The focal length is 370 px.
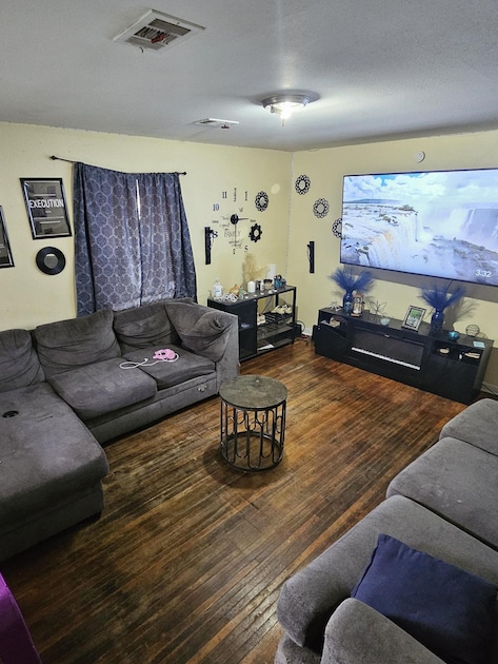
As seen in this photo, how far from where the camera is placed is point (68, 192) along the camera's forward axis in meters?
3.25

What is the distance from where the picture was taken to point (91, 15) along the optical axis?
116cm

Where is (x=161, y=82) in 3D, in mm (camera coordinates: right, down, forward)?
(-444, -1241, 1867)

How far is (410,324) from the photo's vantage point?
159 inches

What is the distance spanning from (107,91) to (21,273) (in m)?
1.82

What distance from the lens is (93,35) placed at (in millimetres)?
1306

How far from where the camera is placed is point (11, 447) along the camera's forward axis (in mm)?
2112

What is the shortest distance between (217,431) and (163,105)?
242cm

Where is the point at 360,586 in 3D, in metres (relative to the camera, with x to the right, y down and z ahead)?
(0.39, 0.91, 1.33)

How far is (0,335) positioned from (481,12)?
3.40 meters

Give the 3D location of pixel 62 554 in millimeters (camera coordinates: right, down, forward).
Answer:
(-1047, 1246, 1979)

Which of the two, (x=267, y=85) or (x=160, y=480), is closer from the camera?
(x=267, y=85)

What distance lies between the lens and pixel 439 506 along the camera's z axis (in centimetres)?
181

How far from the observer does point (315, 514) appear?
2318mm

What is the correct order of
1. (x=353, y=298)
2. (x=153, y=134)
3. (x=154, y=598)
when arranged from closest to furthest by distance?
(x=154, y=598), (x=153, y=134), (x=353, y=298)

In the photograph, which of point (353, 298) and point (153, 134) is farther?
point (353, 298)

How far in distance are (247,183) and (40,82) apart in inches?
120

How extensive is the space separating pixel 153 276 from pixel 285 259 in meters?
2.22

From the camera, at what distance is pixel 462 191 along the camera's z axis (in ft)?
11.4

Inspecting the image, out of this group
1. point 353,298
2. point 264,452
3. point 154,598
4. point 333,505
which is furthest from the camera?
point 353,298

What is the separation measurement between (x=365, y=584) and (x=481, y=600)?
0.36 meters

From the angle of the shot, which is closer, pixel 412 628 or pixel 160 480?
pixel 412 628

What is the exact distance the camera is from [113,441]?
294 centimetres
